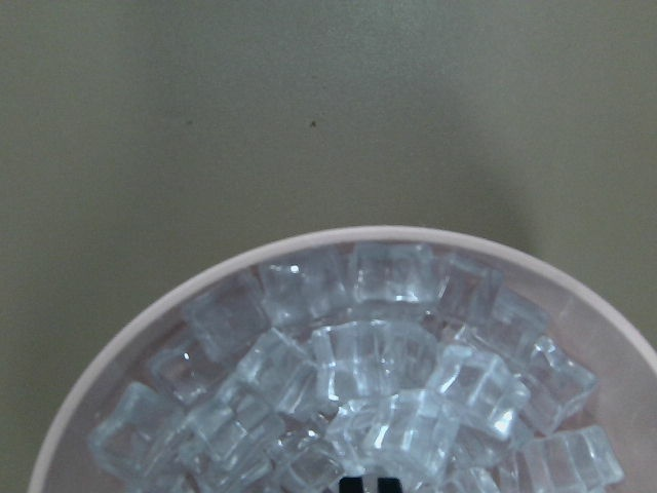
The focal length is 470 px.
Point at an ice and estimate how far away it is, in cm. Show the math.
Location: (559, 384)
Edge pixels: (524, 416), (571, 360)
Size in the image = √((571 − 524)² + (416 − 360)²) = 73 px
Real size ≈ 2.6 cm
Depth = focal length × real size ÷ size in the image = 470 × 2.6 ÷ 73 = 16.7 cm
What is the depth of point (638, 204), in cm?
22.1
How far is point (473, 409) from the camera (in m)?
0.16
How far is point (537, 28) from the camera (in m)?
0.21
